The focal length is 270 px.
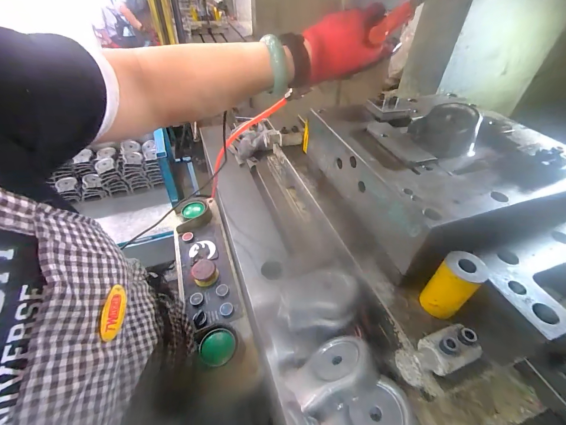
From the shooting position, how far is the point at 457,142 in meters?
0.482

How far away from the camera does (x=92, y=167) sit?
4.281 ft

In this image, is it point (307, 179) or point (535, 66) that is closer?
point (307, 179)

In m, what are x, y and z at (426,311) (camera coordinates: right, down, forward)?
(0.218, 0.150, 0.416)

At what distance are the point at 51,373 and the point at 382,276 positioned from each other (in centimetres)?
42.6

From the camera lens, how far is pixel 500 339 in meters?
0.384

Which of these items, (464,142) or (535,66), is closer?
(464,142)

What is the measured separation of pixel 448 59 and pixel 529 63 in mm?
429

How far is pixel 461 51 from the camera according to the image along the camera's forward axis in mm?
932

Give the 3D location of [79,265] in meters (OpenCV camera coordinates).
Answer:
(-0.172, 0.045, 0.231)

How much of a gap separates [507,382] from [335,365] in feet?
0.959

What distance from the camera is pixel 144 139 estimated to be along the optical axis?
1.488 meters

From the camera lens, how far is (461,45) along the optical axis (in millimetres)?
917

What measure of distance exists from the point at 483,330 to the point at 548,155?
0.300 m

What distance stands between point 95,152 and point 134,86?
4.498 feet

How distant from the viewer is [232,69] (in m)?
0.317

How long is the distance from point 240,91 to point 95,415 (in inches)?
13.67

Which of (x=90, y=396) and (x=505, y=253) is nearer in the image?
(x=90, y=396)

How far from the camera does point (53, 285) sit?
0.668 feet

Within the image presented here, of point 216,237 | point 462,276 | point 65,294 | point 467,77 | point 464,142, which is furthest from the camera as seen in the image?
point 467,77

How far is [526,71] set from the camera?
1107 millimetres

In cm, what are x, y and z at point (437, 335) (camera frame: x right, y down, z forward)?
(20.0, 15.9, 35.4)

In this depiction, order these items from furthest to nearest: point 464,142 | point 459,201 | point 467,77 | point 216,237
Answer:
point 467,77, point 216,237, point 464,142, point 459,201
